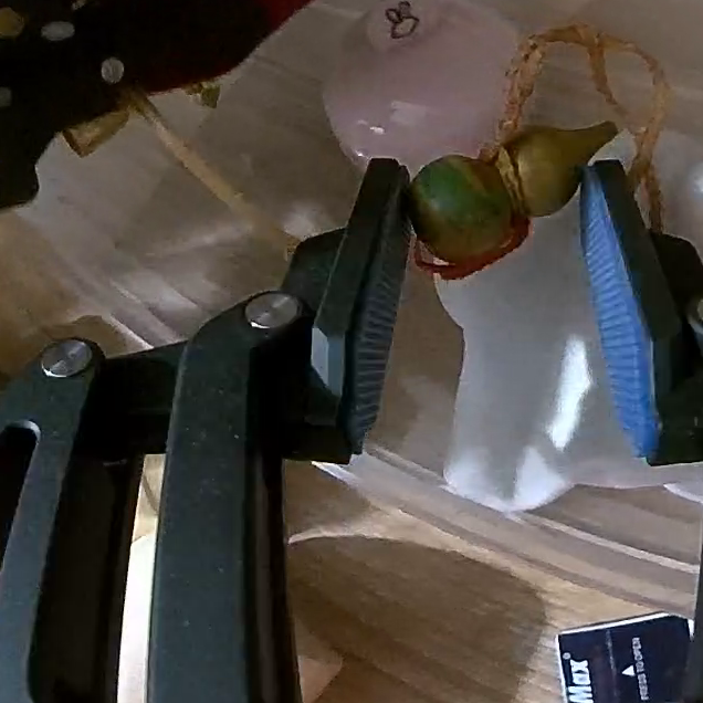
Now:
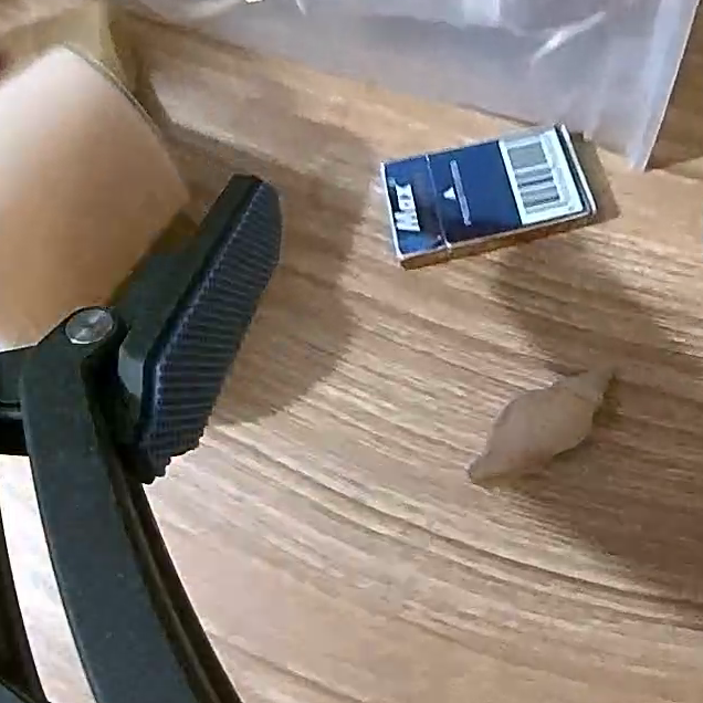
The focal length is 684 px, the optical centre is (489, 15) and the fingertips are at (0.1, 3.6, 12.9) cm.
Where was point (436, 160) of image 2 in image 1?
[616, 635]
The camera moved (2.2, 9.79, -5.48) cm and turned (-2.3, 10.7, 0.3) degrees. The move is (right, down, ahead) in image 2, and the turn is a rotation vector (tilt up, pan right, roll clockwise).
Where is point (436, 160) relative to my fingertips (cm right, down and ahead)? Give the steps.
Same point in image 1: (616, 635)
Lens distortion: too large to triangulate
Depth ~ 16.7 cm
Right of the camera = (x - centre x) * depth / focal length = (436 - 489) * 16.7 / 684 = -1.3 cm
Down from the camera = (y - centre y) * depth / focal length = (160 - 15) * 16.7 / 684 = 3.5 cm
Offset = (right, down, depth) - fingertips = (-1.3, 3.5, 16.7) - (0.1, 3.6, 12.9) = (-1.4, -0.1, 3.8) cm
Is that point where the fingertips would close? no
